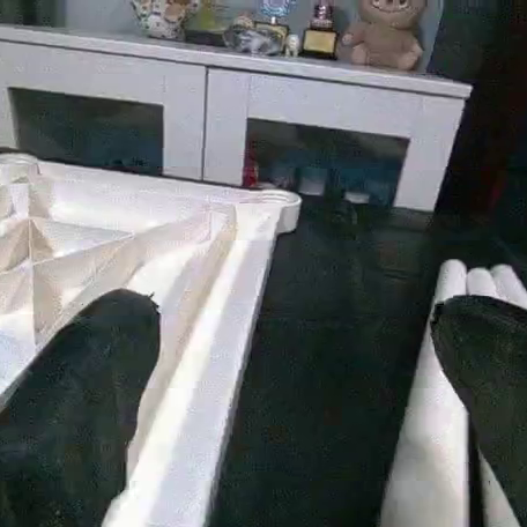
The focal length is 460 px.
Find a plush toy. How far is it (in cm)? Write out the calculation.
Pixel: (381, 41)
Opposite edges: (348, 30), (414, 35)
Size in pixels = √((414 − 348)² + (35 − 30)²) = 66 px
Real size ≈ 13.3 cm
Depth = focal length × real size ÷ size in pixels = 460 × 13.3 ÷ 66 = 92.7 cm
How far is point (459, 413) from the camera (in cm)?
21.6
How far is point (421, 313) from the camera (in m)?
0.408
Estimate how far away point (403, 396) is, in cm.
29.8
